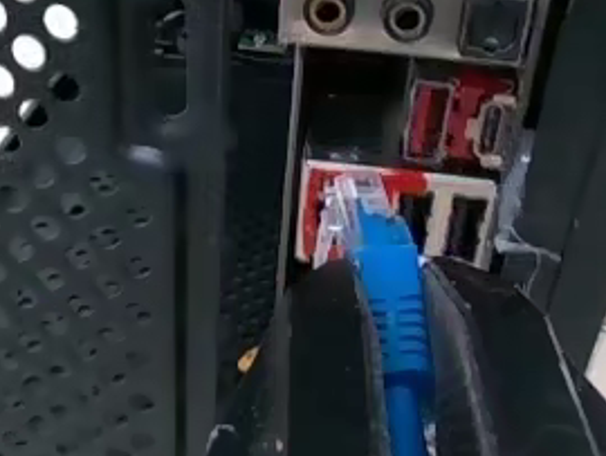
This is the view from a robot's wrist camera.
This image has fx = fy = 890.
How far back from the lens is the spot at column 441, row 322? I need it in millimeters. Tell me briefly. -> The depth is 83 millimeters.
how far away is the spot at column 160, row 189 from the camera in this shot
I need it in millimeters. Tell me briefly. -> 145 millimeters from the camera.
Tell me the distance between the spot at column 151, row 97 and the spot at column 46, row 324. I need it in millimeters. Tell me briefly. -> Roughly 50 millimeters in a straight line.
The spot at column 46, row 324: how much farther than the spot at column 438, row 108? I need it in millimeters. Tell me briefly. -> It's 21 millimeters deeper.
